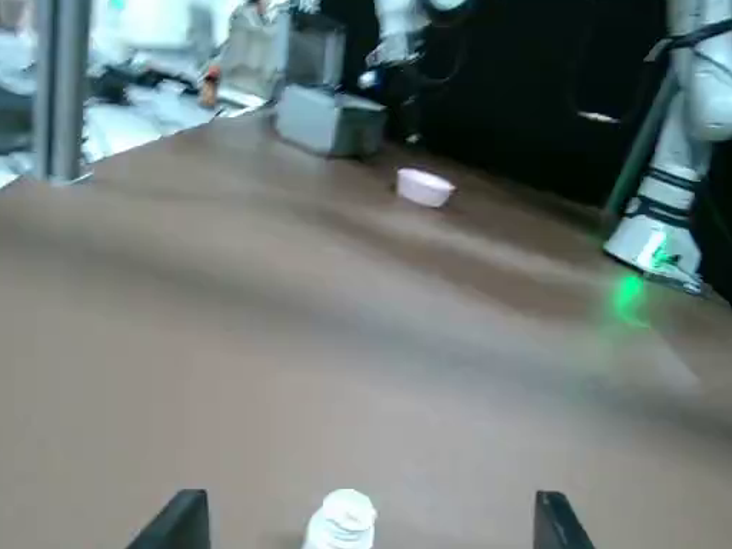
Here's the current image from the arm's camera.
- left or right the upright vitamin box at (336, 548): Left
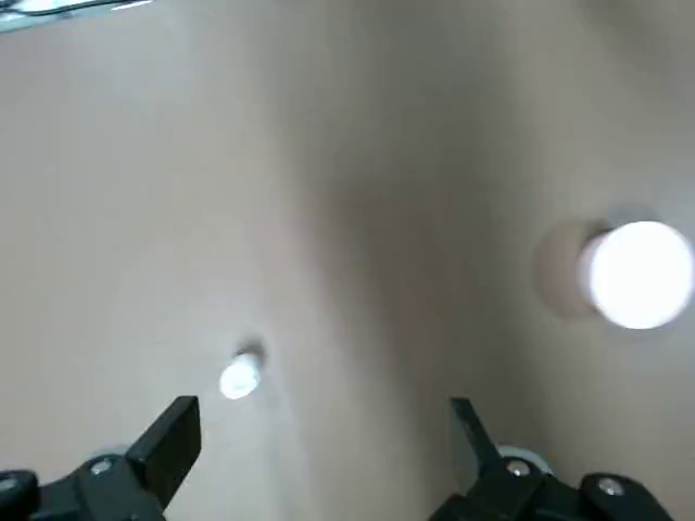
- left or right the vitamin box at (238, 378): Left
